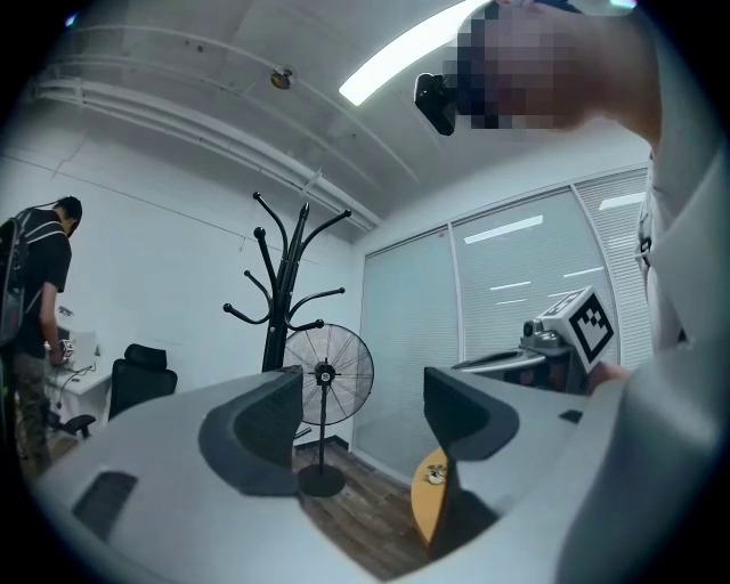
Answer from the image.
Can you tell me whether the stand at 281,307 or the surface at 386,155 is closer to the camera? the stand at 281,307
